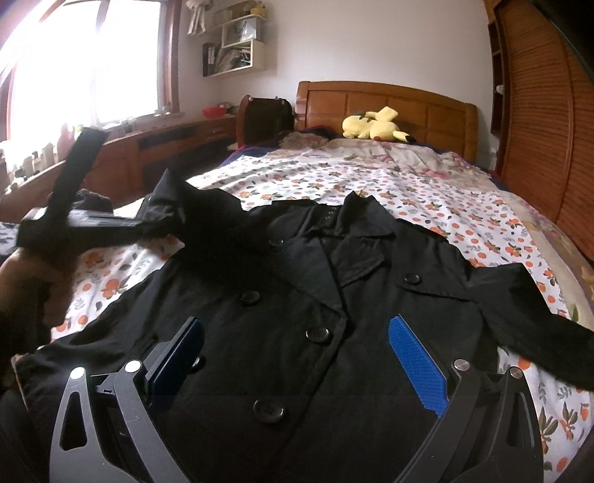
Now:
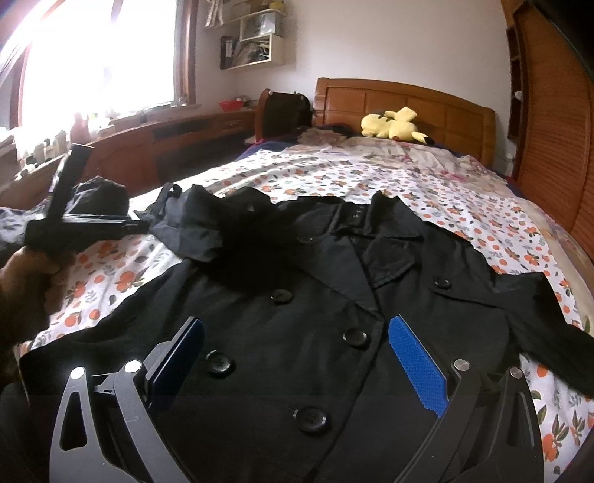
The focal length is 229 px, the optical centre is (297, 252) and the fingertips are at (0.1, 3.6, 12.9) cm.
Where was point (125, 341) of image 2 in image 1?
[111, 344]
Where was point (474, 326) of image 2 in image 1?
[445, 320]
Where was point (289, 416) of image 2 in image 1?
[250, 408]
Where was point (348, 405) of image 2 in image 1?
[306, 398]
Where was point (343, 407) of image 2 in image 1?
[302, 400]
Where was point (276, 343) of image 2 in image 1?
[243, 342]
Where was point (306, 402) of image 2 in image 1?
[268, 395]
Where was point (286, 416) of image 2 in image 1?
[248, 408]
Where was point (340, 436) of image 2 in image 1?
[298, 428]
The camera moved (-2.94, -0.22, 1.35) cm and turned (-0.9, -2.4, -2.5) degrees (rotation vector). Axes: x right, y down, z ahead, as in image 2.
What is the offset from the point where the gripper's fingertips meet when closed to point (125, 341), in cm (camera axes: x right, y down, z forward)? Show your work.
Same point in image 1: (111, 344)
Lens distortion: too large to triangulate
Depth: about 18.0 cm
Right of the camera: about -18.4 cm
Down from the camera: about 9.5 cm
From the fingertips = (right, down, depth) - fingertips = (-18.4, 9.5, 18.0) - (0.1, 3.6, 12.9) = (-18.5, 5.9, 5.1) cm
Between the fingers? no
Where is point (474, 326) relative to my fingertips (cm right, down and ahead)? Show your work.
Same point in image 1: (445, 320)
Lens distortion: too large to triangulate
Depth: about 19.4 cm
Right of the camera: about 20.3 cm
Down from the camera: about 8.4 cm
From the fingertips = (right, down, depth) - fingertips = (20.3, 8.4, 19.4) - (0.1, 3.6, 12.9) = (20.2, 4.8, 6.5) cm
Between the fingers? no
